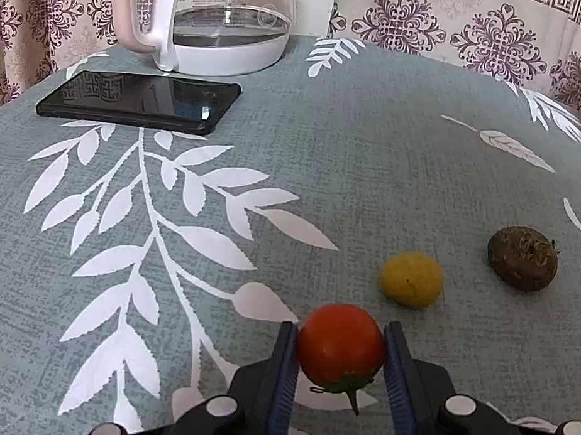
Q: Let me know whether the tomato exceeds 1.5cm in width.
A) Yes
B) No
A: A
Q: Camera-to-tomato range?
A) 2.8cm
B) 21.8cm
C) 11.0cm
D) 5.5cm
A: C
